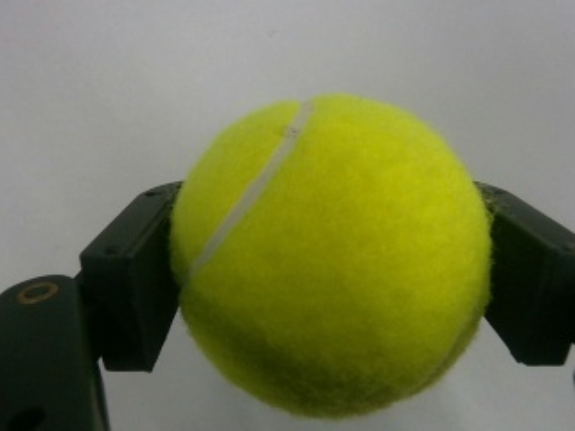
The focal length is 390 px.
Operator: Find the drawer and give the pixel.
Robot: not in view
Operator: Depth to the tennis ball seen at (329, 257), please. (Unit: cm)
Robot: 6.7
Operator: How far into the scene is the spot at (399, 306), counting from the camera (cm)?
Robot: 6.6
Operator: Camera distance of the spot at (123, 365) (cm)?
Robot: 7.9
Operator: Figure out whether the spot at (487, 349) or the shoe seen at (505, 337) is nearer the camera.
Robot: not in view
